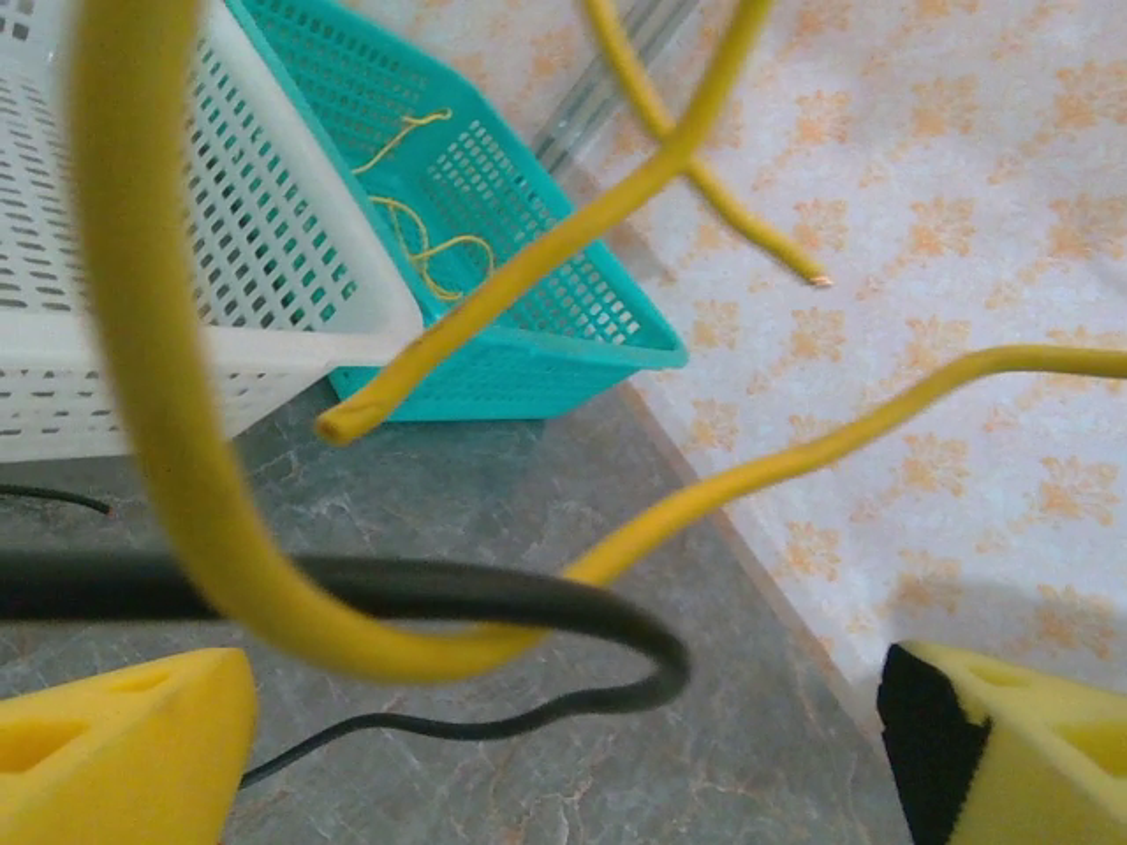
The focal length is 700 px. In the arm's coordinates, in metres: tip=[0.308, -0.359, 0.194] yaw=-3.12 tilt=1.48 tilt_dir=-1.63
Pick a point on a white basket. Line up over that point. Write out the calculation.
White basket: at (303, 294)
Where the gripper would land: below the picture
Error right in the picture ≈ -0.063 m
Error up in the picture ≈ 0.221 m
Picture right, in the arm's axes = (cos(yaw), sin(yaw)) = (cos(-3.12), sin(-3.12)) = (-1.000, -0.022)
Picture up, in the arm's axes = (-sin(yaw), cos(yaw)) = (0.022, -1.000)
Move = error right × picture right + error up × picture up = -0.063 × (-1.000, -0.022) + 0.221 × (0.022, -1.000) = (0.068, -0.220) m
Goal = tip + move = (0.308, -0.359) + (0.068, -0.220) = (0.376, -0.579) m
Length of the move = √(0.068² + (-0.220)²) = 0.230 m
Lined up before the move (within 0.02 m)? 0.230 ≥ 0.02, so no
